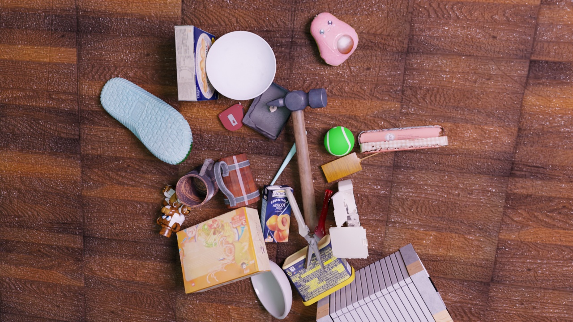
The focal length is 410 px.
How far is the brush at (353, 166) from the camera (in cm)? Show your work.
Edge pixels: (324, 174), (380, 152)
Real size across the view ~ 13.5 cm
Size in the image = sqrt((380 - 324)**2 + (174 - 152)**2) = 60 px
Distance = focal length * real size / size in the image = 410 * 13.5 / 60 = 92.2 cm
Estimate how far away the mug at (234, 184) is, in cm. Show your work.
Edge pixels: (228, 156), (243, 206)
Real size across the view ~ 11.6 cm
Size in the image = sqrt((243 - 228)**2 + (206 - 156)**2) = 52 px
Distance = focal length * real size / size in the image = 410 * 11.6 / 52 = 91.5 cm
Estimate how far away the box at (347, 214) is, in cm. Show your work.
Edge pixels: (339, 181), (352, 258)
Real size across the view ~ 16.6 cm
Size in the image = sqrt((352 - 339)**2 + (258 - 181)**2) = 78 px
Distance = focal length * real size / size in the image = 410 * 16.6 / 78 = 87.3 cm
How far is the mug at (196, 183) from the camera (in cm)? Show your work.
Edge pixels: (175, 191), (214, 162)
Real size across the view ~ 10.9 cm
Size in the image = sqrt((214 - 175)**2 + (191 - 162)**2) = 49 px
Distance = focal length * real size / size in the image = 410 * 10.9 / 49 = 91.2 cm
